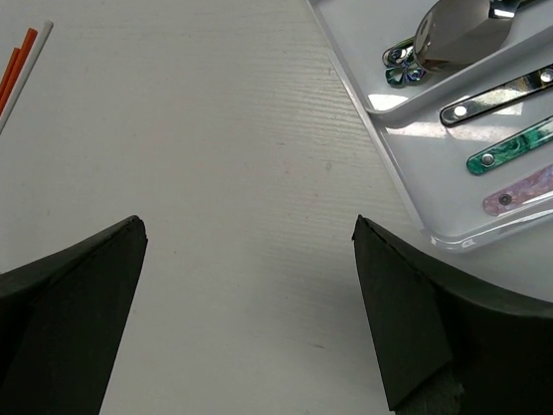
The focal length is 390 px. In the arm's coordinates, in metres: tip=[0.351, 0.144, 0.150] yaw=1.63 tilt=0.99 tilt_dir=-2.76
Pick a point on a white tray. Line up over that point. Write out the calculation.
White tray: pixel (368, 6)
Where the gripper would land: (340, 211)
Offset right in the picture ≈ 0.021 m
Offset up in the picture ≈ 0.137 m
Picture right, in the arm's axes = (cos(yaw), sin(yaw)) = (cos(1.63), sin(1.63)) = (-0.059, 0.998)
Picture up, in the arm's axes = (-sin(yaw), cos(yaw)) = (-0.998, -0.059)
Move = offset right * picture right + offset up * picture up = 0.021 * (-0.059, 0.998) + 0.137 * (-0.998, -0.059) = (-0.138, 0.013) m
Target = tip + move = (0.351, 0.144) + (-0.138, 0.013) = (0.213, 0.157) m
Length of the move = sqrt((-0.138)^2 + 0.013^2) = 0.139 m
Lined up before the move (within 0.02 m)? 0.139 >= 0.02, so no
